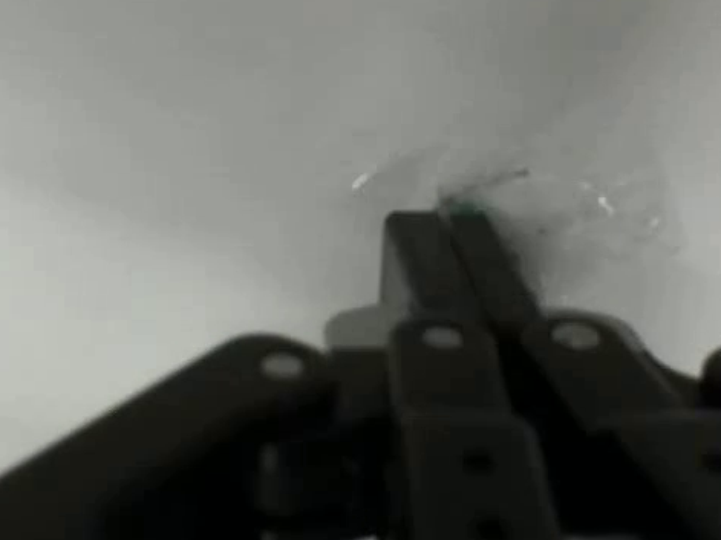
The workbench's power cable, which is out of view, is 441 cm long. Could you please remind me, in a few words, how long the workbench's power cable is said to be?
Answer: 441 cm
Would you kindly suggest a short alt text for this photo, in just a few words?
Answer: Dark gripper touching shiny, see-through material
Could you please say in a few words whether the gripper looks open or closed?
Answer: Closed, or very nearly
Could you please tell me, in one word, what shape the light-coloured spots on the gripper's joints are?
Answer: Oval
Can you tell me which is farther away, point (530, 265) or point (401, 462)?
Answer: Point (530, 265)
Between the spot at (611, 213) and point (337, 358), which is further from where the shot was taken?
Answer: The spot at (611, 213)
